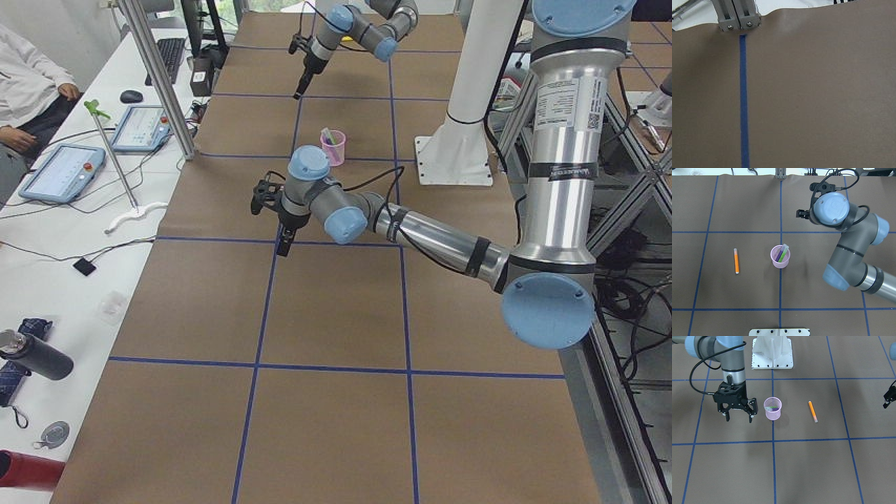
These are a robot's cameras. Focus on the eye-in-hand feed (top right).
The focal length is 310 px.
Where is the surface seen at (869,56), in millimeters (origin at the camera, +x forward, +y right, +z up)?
(470, 130, 42)

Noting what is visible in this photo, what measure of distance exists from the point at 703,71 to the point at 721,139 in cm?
13.3

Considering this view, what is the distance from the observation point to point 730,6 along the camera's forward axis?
51.7 cm

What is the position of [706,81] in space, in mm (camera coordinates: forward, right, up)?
(492, -118, 3)

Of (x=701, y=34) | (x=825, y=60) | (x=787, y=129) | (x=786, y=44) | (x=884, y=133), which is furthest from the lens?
(x=701, y=34)

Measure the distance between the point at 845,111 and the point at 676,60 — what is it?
0.293 meters

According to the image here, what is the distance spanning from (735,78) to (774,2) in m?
0.346

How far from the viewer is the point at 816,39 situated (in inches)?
20.15

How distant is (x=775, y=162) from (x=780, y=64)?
16.6 cm

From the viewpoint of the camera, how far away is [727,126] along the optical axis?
1.416 feet

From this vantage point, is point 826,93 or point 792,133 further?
point 826,93

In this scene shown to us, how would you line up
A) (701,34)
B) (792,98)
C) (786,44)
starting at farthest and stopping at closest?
(701,34) → (786,44) → (792,98)

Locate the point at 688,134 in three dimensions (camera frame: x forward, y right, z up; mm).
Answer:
(434, -128, -68)

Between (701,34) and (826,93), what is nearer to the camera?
(826,93)

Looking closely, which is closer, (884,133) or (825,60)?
(884,133)

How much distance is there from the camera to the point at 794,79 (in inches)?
18.34

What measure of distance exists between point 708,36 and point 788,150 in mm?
271

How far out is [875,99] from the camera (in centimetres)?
41.8

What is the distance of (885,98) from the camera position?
41.6 centimetres

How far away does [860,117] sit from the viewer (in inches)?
15.94

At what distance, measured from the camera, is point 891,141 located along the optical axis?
1.230 ft

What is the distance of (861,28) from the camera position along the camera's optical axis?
20.18 inches

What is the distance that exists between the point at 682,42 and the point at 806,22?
0.706ft
